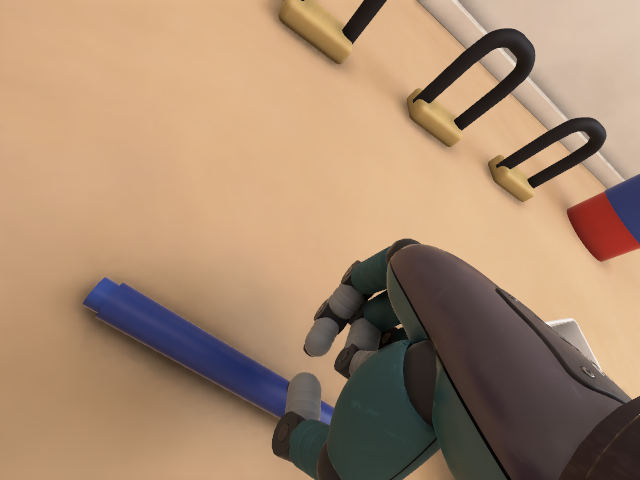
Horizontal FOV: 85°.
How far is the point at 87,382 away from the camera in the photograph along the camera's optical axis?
0.523 ft

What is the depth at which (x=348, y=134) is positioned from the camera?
0.402 metres

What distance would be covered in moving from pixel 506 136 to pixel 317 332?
870 mm

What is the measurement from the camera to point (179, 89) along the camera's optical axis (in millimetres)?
277

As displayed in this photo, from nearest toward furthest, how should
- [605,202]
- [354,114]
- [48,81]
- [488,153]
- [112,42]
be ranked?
[48,81], [112,42], [354,114], [488,153], [605,202]

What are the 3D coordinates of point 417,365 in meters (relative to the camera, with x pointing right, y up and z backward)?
(0.026, -0.033, -0.092)

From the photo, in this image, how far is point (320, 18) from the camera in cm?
43.0

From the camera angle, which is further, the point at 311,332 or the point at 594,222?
the point at 594,222

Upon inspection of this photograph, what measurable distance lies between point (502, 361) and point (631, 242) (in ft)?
3.124

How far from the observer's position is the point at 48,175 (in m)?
0.190

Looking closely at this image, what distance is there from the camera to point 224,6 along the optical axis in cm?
37.0

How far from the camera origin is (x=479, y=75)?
995mm

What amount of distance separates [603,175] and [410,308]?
1.781m

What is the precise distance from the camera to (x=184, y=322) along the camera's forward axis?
17.9 centimetres

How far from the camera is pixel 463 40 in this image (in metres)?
1.029

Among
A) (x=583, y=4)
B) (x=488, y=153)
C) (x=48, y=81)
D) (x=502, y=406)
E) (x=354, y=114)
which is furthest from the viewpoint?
(x=583, y=4)

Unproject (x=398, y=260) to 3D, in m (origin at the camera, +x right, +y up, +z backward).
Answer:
(0.029, -0.008, -0.129)

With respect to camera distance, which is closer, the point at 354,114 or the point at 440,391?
the point at 440,391

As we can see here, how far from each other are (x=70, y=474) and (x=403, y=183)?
0.387 metres

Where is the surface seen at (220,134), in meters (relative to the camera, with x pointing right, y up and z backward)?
(-0.080, 0.085, -0.281)

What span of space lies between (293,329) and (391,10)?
77.8 cm

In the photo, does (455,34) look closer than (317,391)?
No

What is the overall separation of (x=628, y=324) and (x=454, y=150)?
0.556 meters
